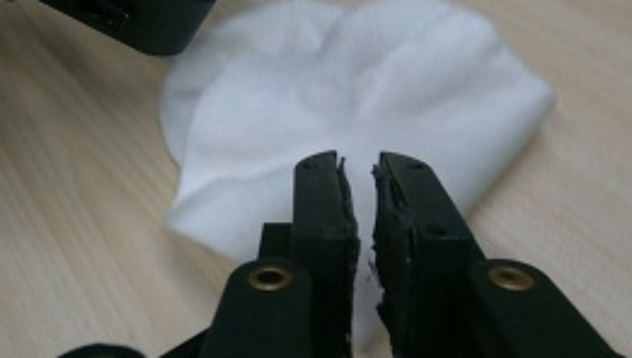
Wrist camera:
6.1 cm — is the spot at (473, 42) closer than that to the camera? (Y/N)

N

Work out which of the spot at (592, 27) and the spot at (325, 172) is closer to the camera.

The spot at (325, 172), it seems.

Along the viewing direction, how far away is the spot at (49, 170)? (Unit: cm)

It's roughly 16.5 cm from the lens.

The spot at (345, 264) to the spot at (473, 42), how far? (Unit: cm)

7.8 cm

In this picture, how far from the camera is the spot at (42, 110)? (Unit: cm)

Looks like 17.7 cm.

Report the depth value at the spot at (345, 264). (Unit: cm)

Roughly 7.5 cm from the viewpoint.

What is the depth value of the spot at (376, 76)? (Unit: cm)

13.5 cm.

